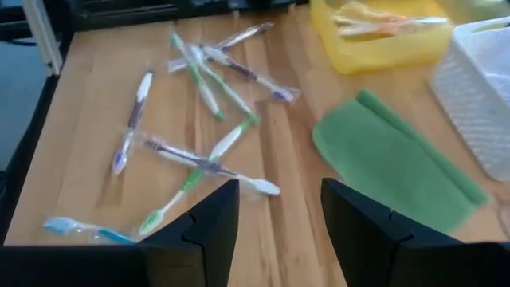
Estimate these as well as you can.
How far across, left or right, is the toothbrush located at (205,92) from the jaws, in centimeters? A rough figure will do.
left by 9
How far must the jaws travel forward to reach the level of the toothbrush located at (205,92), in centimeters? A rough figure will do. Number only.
29
